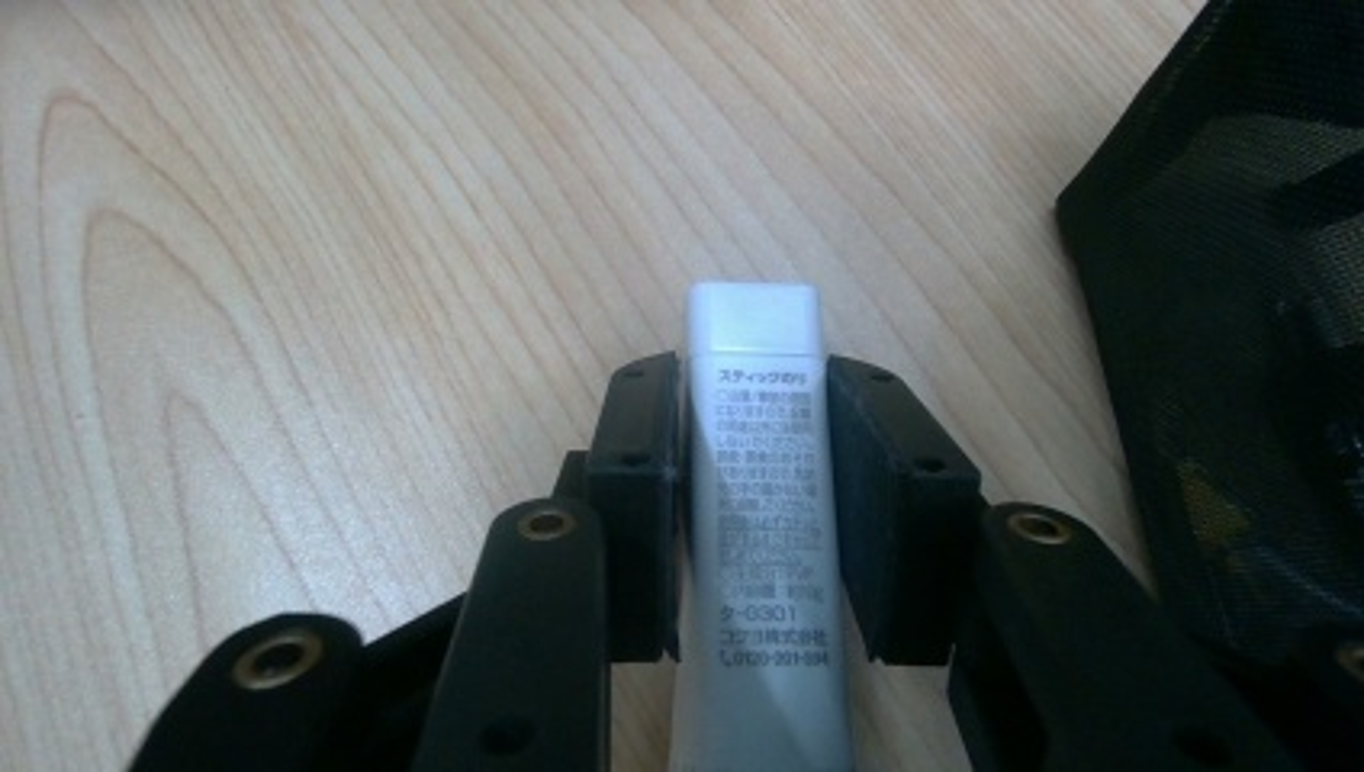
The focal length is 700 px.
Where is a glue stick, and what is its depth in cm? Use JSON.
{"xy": [757, 532], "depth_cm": 8.7}
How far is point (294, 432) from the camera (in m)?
0.111
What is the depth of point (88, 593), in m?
0.101
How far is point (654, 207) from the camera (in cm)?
12.8
